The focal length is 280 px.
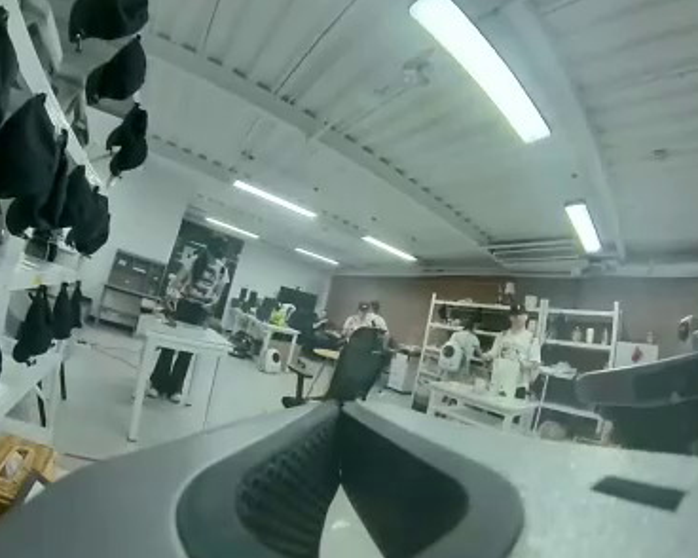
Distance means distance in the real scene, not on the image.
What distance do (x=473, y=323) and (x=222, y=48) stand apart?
474.9 cm

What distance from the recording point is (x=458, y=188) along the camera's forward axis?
3128 millimetres

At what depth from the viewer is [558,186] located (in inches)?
99.14

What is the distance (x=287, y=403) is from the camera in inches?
79.62

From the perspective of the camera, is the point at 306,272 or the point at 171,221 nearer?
the point at 171,221

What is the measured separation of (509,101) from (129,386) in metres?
3.642

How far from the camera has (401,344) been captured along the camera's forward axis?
519.8 centimetres

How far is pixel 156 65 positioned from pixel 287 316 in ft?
13.021

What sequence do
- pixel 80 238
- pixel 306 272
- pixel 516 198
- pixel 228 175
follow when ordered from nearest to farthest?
pixel 80 238
pixel 516 198
pixel 228 175
pixel 306 272

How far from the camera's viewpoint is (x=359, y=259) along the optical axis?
5.139 m

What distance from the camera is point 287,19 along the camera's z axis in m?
1.441

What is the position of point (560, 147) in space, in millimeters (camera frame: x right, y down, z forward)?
(1799, -1084, 1987)

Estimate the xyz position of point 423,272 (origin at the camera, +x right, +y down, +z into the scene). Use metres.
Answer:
(1.439, -0.122, 5.427)

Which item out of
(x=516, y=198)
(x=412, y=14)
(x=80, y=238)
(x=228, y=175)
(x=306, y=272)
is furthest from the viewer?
(x=306, y=272)

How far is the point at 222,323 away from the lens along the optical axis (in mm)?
4754

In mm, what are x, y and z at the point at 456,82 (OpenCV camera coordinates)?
(773, -1372, 1712)

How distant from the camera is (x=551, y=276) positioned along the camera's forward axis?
4010mm

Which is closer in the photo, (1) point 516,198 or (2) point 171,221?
(1) point 516,198

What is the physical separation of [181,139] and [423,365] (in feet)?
16.792

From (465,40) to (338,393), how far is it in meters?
2.125

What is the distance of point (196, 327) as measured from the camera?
88.50 inches

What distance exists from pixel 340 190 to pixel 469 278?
9.276 ft

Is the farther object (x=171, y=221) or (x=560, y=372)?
(x=171, y=221)
